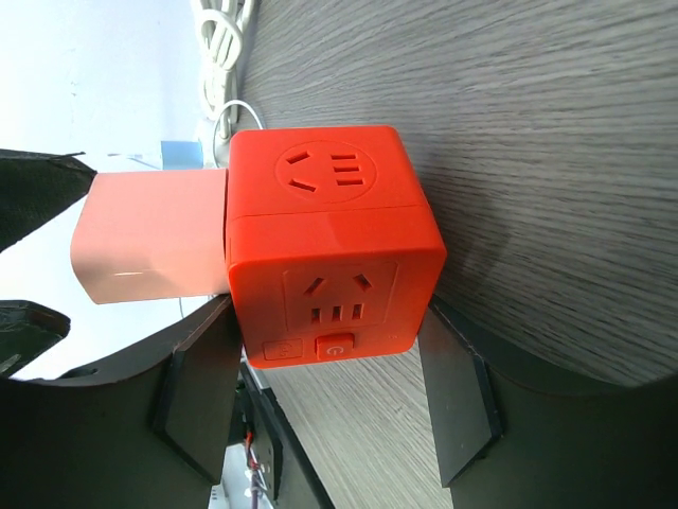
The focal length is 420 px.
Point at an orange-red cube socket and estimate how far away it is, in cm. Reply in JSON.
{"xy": [335, 248], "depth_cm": 10.5}
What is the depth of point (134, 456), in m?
0.07
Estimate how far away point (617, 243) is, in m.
0.09
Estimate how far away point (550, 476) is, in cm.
6.1
